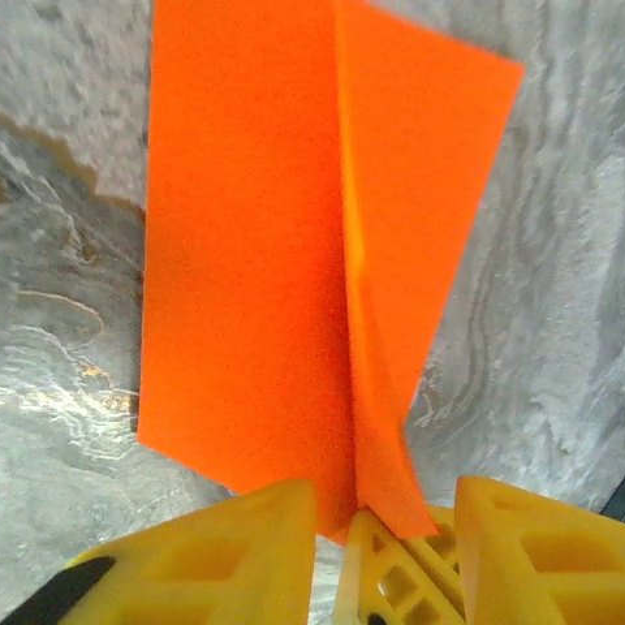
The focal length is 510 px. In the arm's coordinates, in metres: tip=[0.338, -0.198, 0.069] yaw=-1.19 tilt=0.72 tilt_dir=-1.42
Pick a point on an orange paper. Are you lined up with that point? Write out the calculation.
Orange paper: pixel (324, 146)
Spot straight below the gripper: (243, 363)
Offset right in the picture ≈ 0.027 m
Offset up in the picture ≈ 0.048 m
Picture right, in the arm's axes = (cos(yaw), sin(yaw)) = (cos(-1.19), sin(-1.19)) = (0.372, -0.928)
Picture up, in the arm's axes = (-sin(yaw), cos(yaw)) = (0.928, 0.372)
Move = offset right * picture right + offset up * picture up = 0.027 * (0.372, -0.928) + 0.048 * (0.928, 0.372) = (0.055, -0.007) m
Goal = tip + move = (0.338, -0.198) + (0.055, -0.007) = (0.393, -0.205) m
Distance to move = sqrt(0.055^2 + (-0.007)^2) = 0.055 m
Lined up (within 0.02 m)? 0.055 >= 0.02, so no
